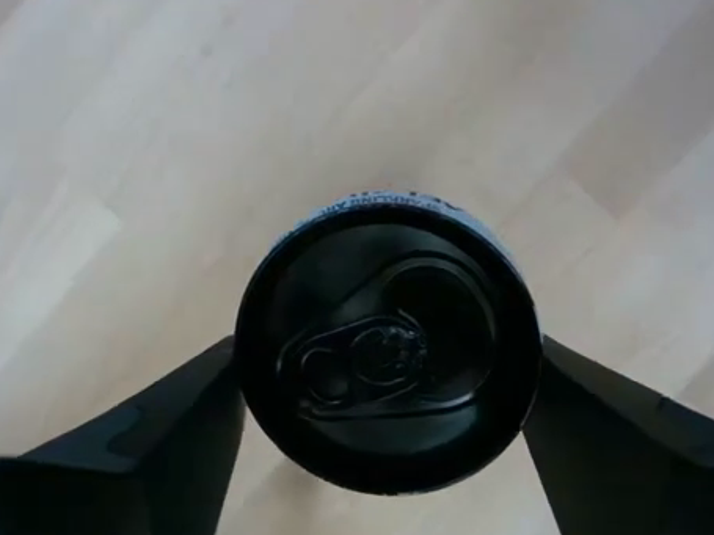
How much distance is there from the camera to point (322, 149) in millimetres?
246

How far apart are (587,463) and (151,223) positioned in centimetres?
21.9

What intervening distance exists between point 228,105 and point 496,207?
141 millimetres

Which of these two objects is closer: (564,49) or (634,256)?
(564,49)

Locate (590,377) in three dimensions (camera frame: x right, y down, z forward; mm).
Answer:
(38, 18, 86)

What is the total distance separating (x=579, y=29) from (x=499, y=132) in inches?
2.40

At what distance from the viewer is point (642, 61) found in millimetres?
257

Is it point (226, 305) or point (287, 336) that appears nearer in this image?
point (287, 336)

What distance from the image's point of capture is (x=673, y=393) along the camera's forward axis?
29.3cm

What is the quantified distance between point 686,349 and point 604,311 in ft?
0.177

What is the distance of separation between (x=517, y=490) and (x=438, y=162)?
0.191 meters

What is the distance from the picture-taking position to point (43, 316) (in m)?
0.244

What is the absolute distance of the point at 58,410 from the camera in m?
0.254

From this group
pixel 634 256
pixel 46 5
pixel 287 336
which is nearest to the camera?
pixel 287 336

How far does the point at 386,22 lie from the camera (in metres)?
0.239

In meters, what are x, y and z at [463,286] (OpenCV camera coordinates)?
(0.019, 0.003, 0.094)

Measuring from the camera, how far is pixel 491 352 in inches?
3.76

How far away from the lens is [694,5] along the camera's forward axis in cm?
25.5

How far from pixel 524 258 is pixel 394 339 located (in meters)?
0.190

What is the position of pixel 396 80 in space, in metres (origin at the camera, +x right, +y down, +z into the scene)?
(0.018, -0.089, 0.244)

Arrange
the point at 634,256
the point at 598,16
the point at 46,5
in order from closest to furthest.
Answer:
the point at 46,5 → the point at 598,16 → the point at 634,256

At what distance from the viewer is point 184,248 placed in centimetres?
24.6
